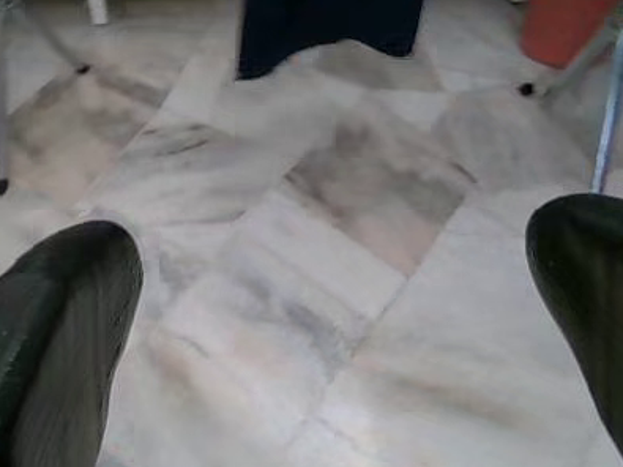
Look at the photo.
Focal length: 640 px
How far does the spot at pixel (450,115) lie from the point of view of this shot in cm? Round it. 138 centimetres
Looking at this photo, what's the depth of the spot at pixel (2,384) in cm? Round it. 6 centimetres
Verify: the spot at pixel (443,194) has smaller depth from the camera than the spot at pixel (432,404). no
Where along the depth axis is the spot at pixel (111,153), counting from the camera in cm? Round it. 125 centimetres
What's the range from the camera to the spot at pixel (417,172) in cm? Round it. 124 centimetres
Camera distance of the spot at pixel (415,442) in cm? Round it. 87 centimetres
